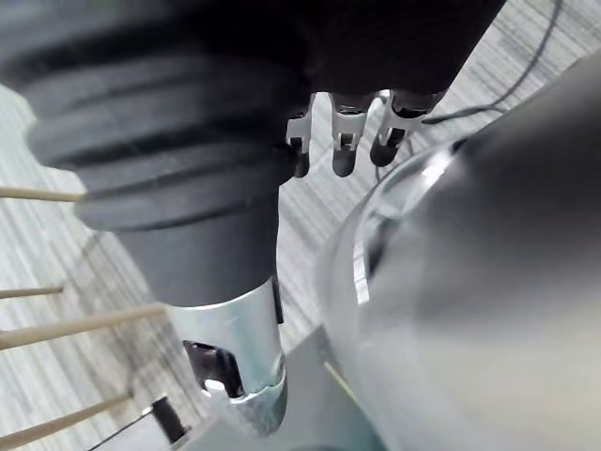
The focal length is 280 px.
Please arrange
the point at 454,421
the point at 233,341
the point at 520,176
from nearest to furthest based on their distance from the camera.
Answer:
the point at 233,341 < the point at 520,176 < the point at 454,421

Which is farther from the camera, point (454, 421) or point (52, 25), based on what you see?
point (454, 421)

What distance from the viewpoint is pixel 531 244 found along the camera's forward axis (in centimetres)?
8.0

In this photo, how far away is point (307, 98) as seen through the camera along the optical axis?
0.222ft

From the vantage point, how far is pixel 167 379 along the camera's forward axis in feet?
2.41

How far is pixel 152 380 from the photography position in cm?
75.3

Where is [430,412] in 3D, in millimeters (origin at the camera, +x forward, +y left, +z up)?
(168, -82, -106)

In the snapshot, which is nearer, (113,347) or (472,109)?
(472,109)

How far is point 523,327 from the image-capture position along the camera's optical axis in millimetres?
106

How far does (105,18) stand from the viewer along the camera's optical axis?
0.127 feet

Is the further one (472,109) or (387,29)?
(472,109)

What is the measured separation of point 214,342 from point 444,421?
0.535ft

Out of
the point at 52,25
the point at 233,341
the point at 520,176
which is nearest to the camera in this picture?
the point at 52,25

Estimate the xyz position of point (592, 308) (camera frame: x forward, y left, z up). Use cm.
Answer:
(8.7, -9.5, -2.3)

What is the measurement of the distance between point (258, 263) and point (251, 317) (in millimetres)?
14

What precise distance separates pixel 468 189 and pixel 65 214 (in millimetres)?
1089

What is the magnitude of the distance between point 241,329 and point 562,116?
148 millimetres

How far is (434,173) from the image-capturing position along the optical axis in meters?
0.16

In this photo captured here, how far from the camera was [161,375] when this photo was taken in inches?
29.25

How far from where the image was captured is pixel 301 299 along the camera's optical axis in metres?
0.62

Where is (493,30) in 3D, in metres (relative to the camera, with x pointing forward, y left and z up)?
(0.495, -0.357, 0.363)

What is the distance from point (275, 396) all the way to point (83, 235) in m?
0.98

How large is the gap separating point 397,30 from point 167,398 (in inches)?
34.95
